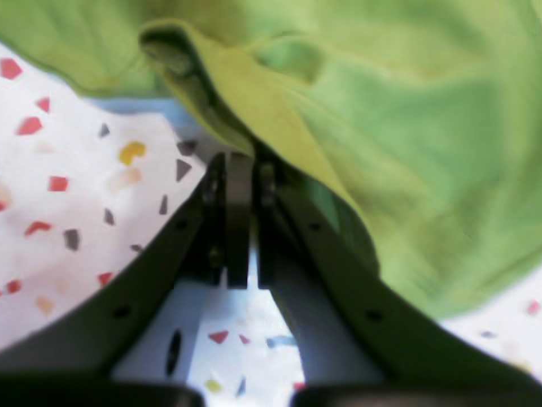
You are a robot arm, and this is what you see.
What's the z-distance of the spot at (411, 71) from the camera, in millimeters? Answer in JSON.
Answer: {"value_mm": 128}
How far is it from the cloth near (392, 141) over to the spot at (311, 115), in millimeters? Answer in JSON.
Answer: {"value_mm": 37}
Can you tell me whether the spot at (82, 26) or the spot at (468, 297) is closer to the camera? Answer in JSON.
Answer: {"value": "spot at (82, 26)"}
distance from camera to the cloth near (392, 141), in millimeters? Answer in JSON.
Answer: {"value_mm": 133}
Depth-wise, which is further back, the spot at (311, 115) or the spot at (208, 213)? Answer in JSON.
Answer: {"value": "spot at (311, 115)"}
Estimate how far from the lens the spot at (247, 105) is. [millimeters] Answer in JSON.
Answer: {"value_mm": 113}
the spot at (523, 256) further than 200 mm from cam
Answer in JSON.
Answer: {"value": false}
